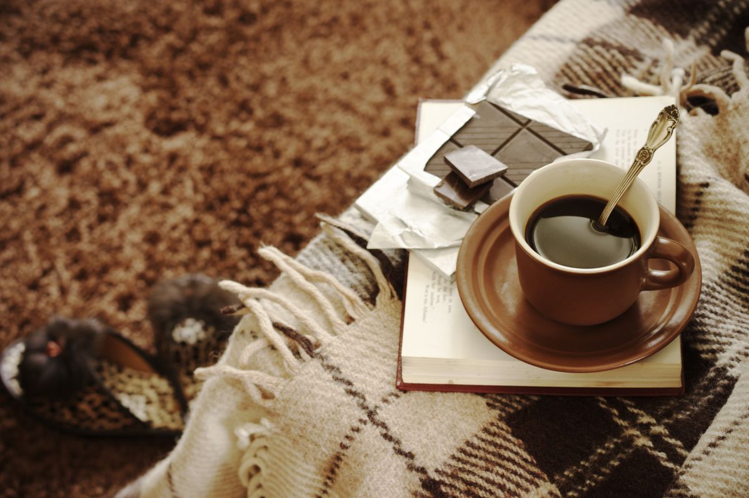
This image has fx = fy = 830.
If I'm looking through this camera, how far away is the open book? I need it in cm.
53.7 centimeters
If I'm looking through this camera, how far away is the brown saucer? I need it in cm.
51.5 centimeters
If I'm looking through this camera, how far away is the ornate silver spoon? I need it in cm.
46.7 centimeters
If I'm looking through this camera, how far away is the brown ceramic coffee cup? I need it in cm.
46.5 centimeters
